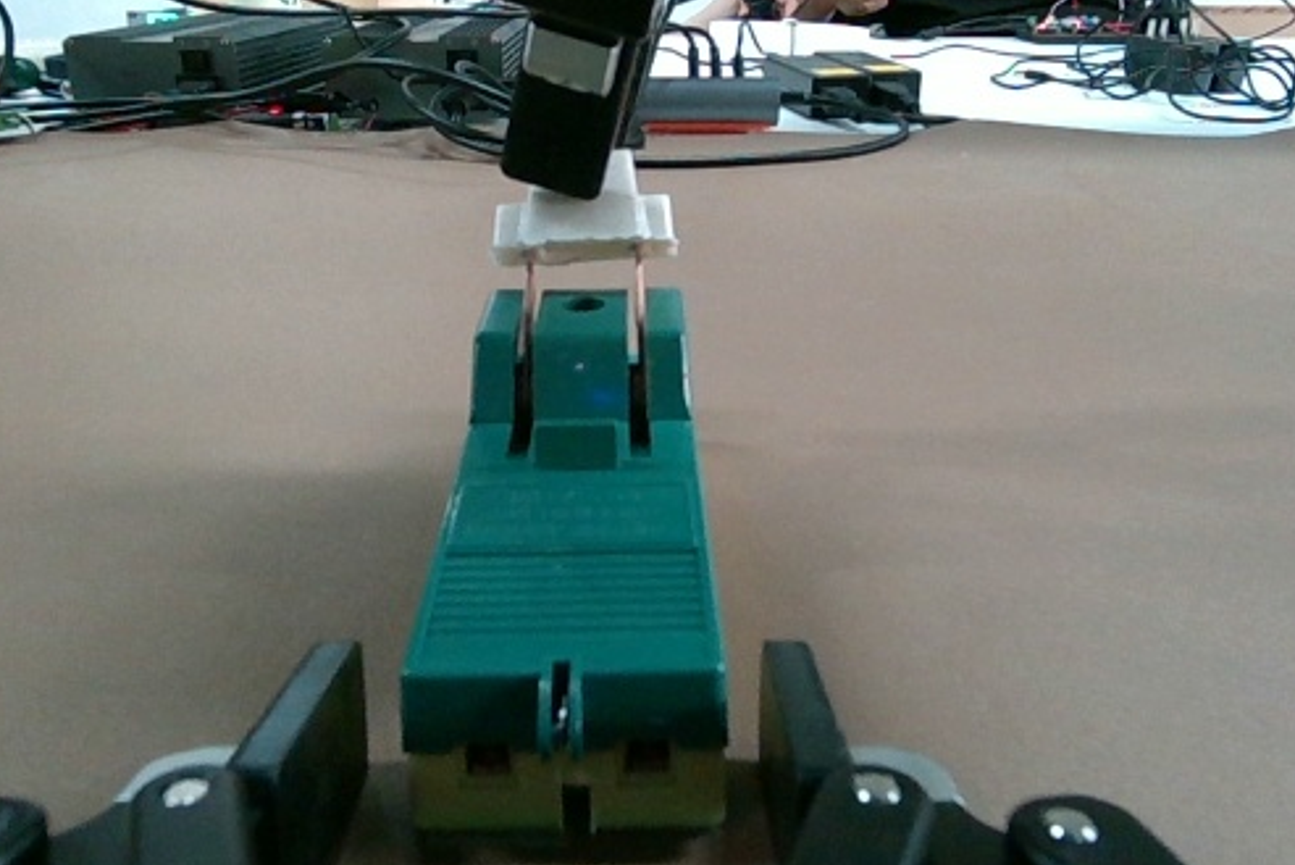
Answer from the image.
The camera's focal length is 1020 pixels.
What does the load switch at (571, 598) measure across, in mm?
Around 42 millimetres across.

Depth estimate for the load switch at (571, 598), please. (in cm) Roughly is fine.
15 centimetres or so.

